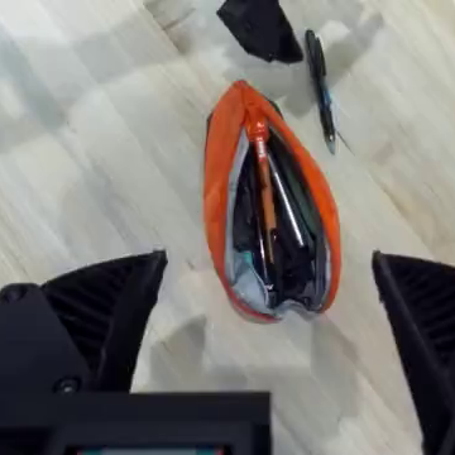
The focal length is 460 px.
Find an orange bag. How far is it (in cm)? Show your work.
Location: (229, 153)
Opposite edges: (246, 82), (287, 307)
Apparent span = sqrt((287 - 246)**2 + (307 - 82)**2) = 229 px
Real span ~ 20.8 cm
Depth = focal length * real span / apparent span = 460 * 20.8 / 229 = 41.8 cm
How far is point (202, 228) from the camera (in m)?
0.464
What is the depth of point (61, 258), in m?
0.441
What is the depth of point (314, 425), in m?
0.438
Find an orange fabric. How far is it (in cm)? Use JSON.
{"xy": [229, 119], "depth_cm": 41.4}
